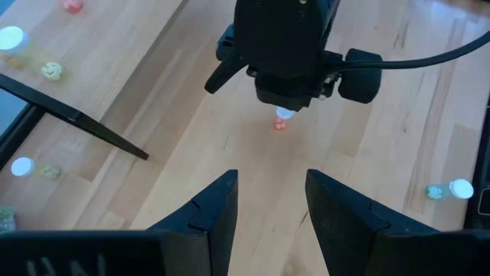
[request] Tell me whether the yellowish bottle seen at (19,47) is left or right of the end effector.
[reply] left
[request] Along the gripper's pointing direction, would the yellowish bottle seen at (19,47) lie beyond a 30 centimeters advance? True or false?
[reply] false
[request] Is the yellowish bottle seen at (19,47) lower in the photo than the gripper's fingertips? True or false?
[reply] false
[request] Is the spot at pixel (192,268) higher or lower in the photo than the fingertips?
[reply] lower
